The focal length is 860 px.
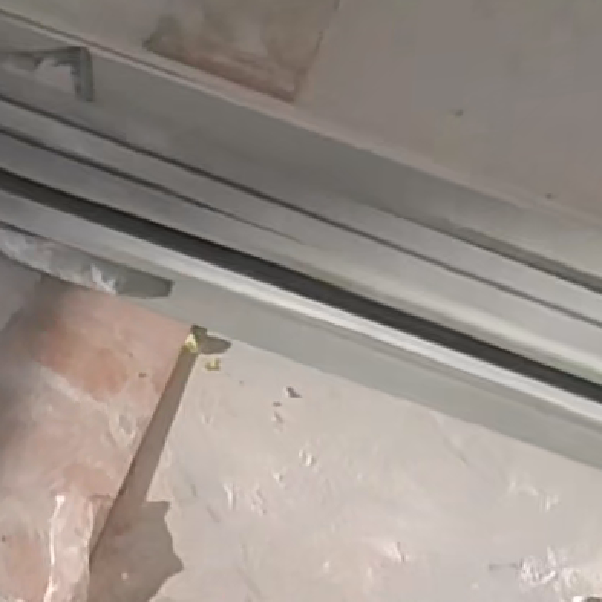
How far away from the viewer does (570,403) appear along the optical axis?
1509 mm

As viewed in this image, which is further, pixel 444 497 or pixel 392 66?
pixel 392 66

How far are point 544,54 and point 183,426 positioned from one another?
94.8 cm

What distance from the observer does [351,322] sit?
1525mm

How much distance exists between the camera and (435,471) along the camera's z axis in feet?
4.754

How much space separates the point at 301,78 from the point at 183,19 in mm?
230

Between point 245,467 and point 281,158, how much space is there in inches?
20.18

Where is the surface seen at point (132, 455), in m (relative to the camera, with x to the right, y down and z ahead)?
(-0.271, 0.248, 1.361)

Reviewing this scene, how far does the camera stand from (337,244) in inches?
59.82

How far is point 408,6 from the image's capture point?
171.2 cm

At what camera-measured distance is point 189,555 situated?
53.02 inches

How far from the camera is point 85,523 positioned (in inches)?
50.98

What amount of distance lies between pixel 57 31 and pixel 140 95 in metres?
0.171

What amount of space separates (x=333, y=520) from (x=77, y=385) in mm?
474

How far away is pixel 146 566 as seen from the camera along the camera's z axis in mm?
1322

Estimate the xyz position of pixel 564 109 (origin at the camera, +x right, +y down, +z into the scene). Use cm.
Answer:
(45.3, -32.5, 174.5)

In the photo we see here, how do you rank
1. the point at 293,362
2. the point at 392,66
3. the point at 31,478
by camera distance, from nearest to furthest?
the point at 31,478
the point at 293,362
the point at 392,66

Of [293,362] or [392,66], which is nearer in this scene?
[293,362]

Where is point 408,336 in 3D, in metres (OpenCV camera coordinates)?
(0.174, 0.066, 1.528)

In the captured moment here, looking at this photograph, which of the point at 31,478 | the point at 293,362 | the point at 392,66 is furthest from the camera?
the point at 392,66

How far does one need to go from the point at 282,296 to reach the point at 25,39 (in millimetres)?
586

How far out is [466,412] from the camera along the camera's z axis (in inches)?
59.92

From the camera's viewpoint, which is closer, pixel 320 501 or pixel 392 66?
pixel 320 501
